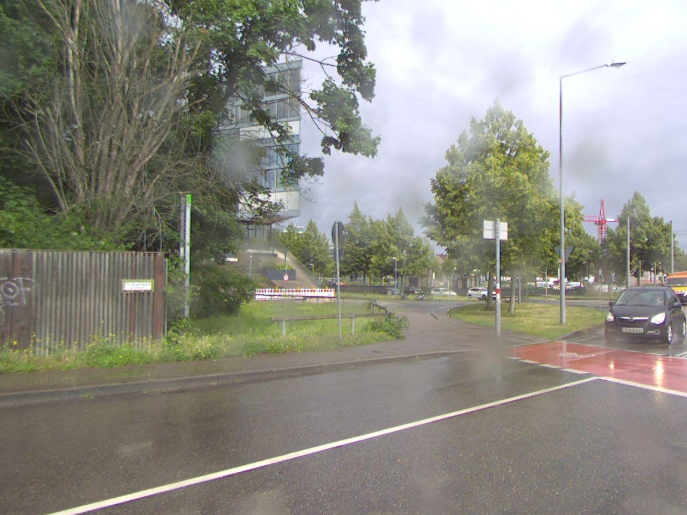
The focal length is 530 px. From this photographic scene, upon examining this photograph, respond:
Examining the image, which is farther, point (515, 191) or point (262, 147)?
point (515, 191)

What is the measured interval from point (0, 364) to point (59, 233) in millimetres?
2768

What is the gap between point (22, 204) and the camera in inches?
452

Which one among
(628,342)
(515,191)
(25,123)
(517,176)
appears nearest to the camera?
(25,123)

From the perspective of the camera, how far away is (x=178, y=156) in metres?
14.0

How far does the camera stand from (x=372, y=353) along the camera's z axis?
10958mm

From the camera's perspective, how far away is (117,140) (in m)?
11.2

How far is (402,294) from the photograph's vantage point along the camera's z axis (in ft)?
190

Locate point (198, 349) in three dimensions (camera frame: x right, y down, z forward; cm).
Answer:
(-285, 175, 1057)

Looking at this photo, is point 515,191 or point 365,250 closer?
point 515,191

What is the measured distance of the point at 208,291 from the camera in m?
24.8

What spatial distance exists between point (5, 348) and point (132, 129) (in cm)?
480

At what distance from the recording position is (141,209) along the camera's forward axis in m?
13.6

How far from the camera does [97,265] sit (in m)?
10.4

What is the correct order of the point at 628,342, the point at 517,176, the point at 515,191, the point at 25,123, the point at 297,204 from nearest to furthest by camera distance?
the point at 25,123 → the point at 628,342 → the point at 517,176 → the point at 515,191 → the point at 297,204

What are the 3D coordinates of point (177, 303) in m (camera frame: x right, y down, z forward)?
(-3.63, 0.96, 11.78)

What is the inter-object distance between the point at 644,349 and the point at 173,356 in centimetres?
1265

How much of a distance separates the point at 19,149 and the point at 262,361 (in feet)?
23.4

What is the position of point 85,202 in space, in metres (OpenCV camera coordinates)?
(-5.25, -1.09, 11.07)

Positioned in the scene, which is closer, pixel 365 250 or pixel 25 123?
pixel 25 123

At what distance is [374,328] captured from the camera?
49.4 feet

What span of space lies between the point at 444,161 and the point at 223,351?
25.1 metres

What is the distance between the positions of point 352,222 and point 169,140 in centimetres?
6496
